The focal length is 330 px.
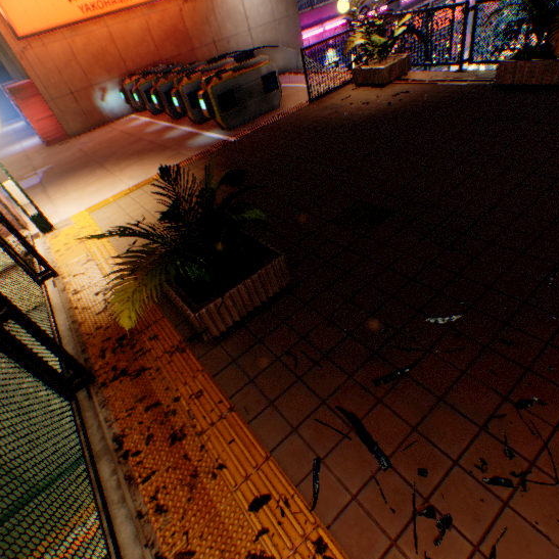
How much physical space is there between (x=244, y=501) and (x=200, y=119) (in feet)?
32.1

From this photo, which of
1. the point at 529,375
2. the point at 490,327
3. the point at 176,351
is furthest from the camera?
the point at 176,351

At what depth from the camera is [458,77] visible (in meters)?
7.25

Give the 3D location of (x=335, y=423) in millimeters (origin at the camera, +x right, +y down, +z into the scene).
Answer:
(403, 1029, 2322)

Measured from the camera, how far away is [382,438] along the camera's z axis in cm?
217

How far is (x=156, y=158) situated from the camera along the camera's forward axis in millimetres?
8190

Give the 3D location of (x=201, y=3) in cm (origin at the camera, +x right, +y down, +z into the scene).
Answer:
(-319, -1137, 1358)

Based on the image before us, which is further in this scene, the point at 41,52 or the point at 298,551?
the point at 41,52

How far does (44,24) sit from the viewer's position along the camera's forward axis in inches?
435

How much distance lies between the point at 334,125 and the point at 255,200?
3.06 meters

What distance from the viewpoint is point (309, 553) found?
5.98 feet

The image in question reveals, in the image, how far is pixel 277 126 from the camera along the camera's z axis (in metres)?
7.81

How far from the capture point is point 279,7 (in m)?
15.5

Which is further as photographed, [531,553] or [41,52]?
[41,52]

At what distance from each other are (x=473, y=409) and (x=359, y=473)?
879 mm

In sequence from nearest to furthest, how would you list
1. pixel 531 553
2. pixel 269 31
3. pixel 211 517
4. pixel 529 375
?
1. pixel 531 553
2. pixel 211 517
3. pixel 529 375
4. pixel 269 31

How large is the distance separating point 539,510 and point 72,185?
991 cm

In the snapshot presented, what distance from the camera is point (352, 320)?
297 centimetres

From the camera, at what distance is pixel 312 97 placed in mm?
8197

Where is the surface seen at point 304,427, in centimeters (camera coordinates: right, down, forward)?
(18, 107, 236)

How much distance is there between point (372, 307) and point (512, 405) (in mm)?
1260

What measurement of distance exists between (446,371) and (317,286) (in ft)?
4.74

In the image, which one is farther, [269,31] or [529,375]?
[269,31]
